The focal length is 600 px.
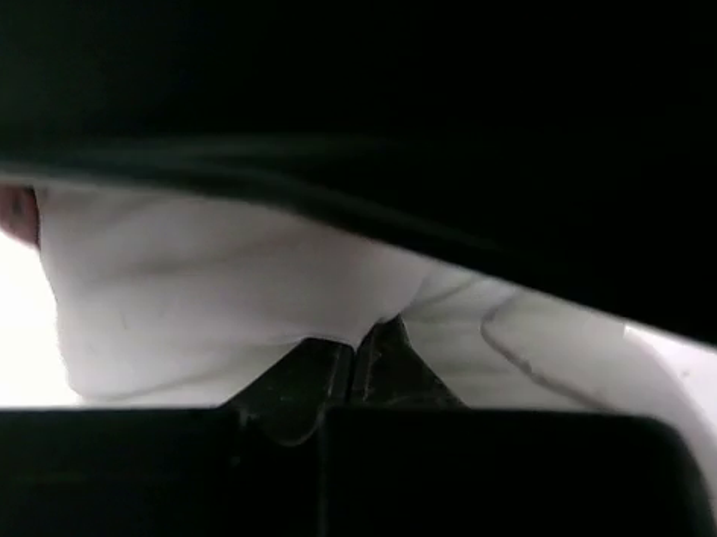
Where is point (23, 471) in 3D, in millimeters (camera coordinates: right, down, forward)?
(-19, 12, 35)

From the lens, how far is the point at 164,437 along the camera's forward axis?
35 mm

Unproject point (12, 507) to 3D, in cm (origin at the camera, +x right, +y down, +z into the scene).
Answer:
(-1.9, 1.3, 3.4)

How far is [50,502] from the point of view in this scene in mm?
34

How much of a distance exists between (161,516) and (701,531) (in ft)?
0.094

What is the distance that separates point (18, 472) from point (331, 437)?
19mm

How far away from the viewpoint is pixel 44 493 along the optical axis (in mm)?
34

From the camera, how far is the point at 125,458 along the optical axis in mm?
36

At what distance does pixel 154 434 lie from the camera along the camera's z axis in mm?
35

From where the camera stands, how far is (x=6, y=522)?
3.3cm

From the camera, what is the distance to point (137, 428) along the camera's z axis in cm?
3.5

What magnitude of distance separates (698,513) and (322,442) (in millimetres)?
23

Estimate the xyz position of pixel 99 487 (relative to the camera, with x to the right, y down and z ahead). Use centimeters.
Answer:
(-1.4, 1.2, 3.4)

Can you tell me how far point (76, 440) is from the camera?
3.5 centimetres

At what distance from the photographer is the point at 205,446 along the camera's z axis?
0.118 ft
